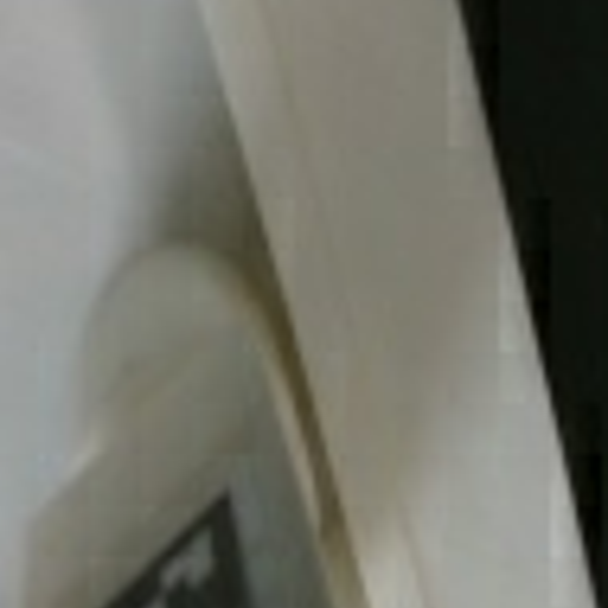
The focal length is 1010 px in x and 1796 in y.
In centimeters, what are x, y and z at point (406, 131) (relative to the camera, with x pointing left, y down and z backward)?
(-1.2, -1.2, -12.3)

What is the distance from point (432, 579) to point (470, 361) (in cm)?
1.7

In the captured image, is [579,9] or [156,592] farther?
[579,9]

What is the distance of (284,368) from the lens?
0.14m

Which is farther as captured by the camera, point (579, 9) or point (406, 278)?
point (579, 9)

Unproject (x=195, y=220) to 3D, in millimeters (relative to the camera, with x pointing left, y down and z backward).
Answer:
(16, -7, -148)

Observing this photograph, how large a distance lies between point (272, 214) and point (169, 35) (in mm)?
30

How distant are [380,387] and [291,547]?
0.149ft

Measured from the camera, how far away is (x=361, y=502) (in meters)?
0.13

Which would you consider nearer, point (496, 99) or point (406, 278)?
point (406, 278)

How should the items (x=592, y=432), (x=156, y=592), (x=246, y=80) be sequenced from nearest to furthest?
(x=156, y=592) → (x=246, y=80) → (x=592, y=432)

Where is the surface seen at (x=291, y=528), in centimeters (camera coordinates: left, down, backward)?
(0.1, 1.1, -8.7)

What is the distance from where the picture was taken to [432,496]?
0.13m

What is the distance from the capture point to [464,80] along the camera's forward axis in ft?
0.40

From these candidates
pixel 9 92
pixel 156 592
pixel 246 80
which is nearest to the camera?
pixel 156 592

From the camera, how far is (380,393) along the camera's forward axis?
0.422 feet

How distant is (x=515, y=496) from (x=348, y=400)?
2.4cm

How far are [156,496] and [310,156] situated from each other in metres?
0.03

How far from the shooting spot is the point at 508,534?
135 mm

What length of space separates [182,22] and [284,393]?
0.03m

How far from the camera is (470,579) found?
135 millimetres

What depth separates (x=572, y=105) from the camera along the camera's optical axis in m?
0.16

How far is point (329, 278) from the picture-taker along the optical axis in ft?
0.41
